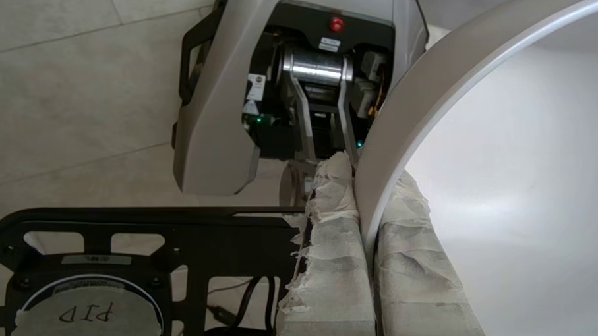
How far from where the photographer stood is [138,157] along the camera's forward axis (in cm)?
126.2

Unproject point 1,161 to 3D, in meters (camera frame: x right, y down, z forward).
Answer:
(-0.798, -0.014, 1.204)

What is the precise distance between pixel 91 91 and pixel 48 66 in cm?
10.6

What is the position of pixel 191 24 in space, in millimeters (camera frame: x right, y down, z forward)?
(-259, -347, 1088)

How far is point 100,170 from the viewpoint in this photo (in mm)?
1266

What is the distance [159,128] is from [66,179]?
314 mm

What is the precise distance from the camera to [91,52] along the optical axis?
1.090 meters

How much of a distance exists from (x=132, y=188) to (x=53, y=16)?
498 mm

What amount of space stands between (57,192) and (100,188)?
0.116 metres

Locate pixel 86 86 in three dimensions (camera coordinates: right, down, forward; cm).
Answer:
(-53.6, -20.4, 113.3)

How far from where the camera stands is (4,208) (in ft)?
4.197

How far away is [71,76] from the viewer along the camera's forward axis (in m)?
1.114

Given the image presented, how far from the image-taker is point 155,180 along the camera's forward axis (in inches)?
51.72

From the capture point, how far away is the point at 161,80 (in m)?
1.155

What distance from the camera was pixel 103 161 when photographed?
125.2cm

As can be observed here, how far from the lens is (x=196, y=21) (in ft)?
3.565
